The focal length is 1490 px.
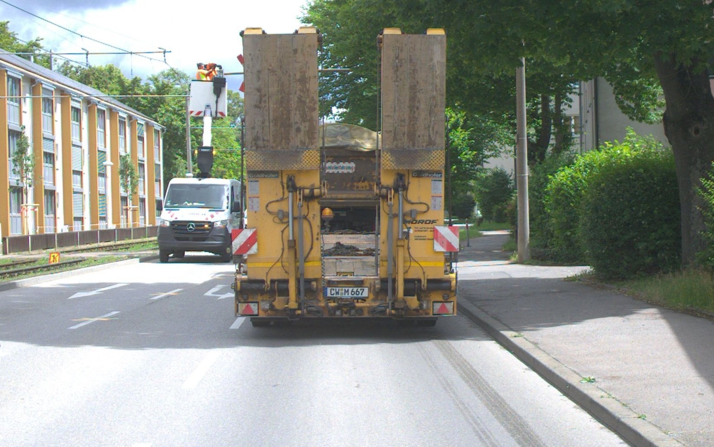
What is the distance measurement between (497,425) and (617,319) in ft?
25.2

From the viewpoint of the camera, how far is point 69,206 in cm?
7956

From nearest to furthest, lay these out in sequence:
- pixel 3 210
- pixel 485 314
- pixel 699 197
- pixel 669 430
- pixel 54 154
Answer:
pixel 669 430 < pixel 485 314 < pixel 699 197 < pixel 3 210 < pixel 54 154

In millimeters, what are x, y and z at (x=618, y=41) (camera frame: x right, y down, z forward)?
(3659, -2524, 20881)

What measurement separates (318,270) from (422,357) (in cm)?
167

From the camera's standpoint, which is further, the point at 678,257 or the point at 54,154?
the point at 54,154

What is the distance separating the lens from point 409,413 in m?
11.2

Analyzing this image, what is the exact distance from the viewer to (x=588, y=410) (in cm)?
1136

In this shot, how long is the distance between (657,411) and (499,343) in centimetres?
645

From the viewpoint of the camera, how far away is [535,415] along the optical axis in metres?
11.1

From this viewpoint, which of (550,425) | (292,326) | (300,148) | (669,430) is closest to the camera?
(669,430)

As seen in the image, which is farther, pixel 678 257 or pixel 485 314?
pixel 678 257

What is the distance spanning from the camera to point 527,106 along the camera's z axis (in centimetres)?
4018

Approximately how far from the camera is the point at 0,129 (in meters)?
66.4

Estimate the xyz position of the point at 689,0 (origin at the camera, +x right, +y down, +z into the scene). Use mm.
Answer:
(4597, -3052, 20595)

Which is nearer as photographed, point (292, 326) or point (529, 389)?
point (529, 389)

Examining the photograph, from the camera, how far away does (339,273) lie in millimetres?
16980

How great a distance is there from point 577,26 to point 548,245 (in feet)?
60.4

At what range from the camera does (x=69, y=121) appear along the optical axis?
79.7 m

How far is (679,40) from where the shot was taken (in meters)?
20.5

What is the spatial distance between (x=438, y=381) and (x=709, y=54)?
8.83m

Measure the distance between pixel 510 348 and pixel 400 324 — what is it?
1.25 metres

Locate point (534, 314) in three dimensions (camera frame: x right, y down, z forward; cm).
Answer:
(236, 120, 1984)
